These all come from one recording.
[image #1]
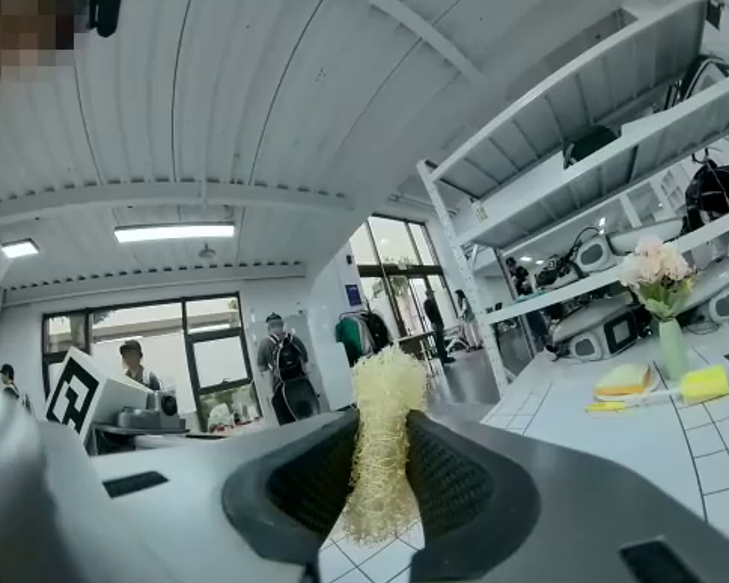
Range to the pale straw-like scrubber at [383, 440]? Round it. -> 0.1 m.
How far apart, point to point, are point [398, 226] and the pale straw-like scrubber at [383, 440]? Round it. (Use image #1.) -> 6.4 m.
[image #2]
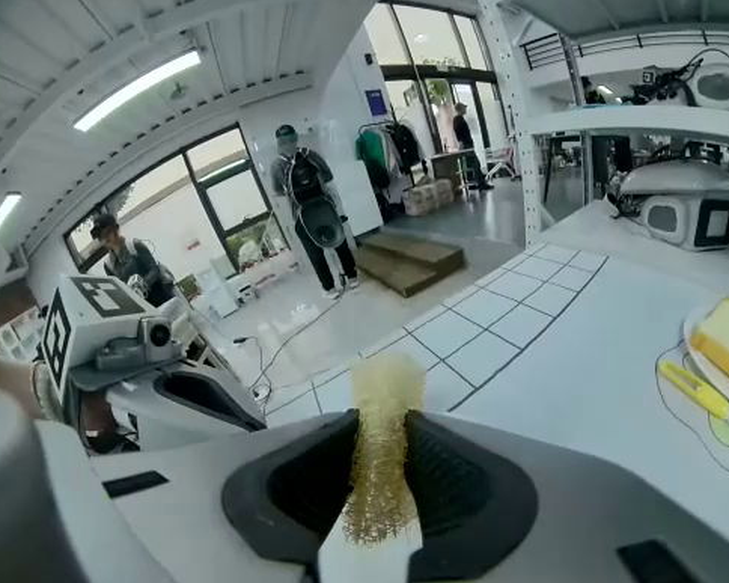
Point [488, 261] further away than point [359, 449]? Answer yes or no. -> Yes.
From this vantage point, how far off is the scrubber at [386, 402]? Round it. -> 0.1 m.
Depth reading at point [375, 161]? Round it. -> 3.2 m.
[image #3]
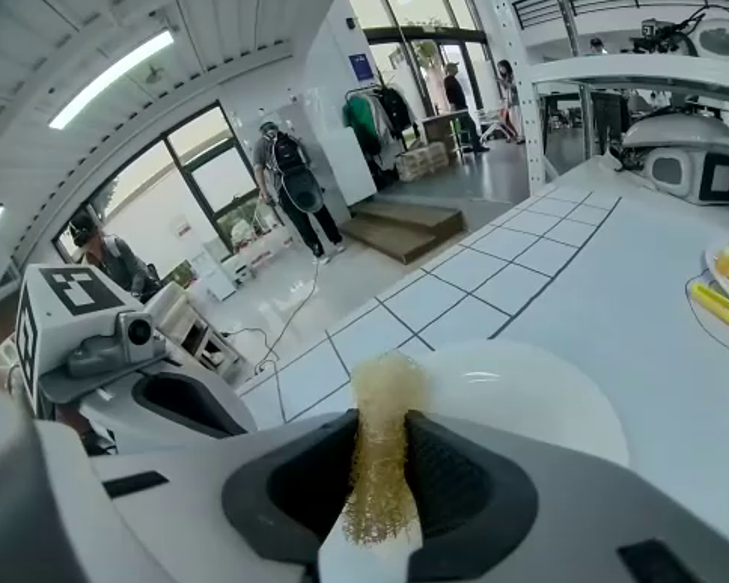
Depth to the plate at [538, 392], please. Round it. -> 0.1 m.
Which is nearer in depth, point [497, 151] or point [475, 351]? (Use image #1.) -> Point [497, 151].
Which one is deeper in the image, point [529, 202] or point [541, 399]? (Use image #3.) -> Point [529, 202].
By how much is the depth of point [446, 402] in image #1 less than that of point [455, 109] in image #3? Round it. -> 1.1 m.
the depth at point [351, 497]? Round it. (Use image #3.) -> 0.1 m.
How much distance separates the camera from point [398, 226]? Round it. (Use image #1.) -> 6.2 m.
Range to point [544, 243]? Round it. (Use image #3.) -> 0.2 m.
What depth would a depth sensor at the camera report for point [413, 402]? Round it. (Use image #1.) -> 0.1 m.
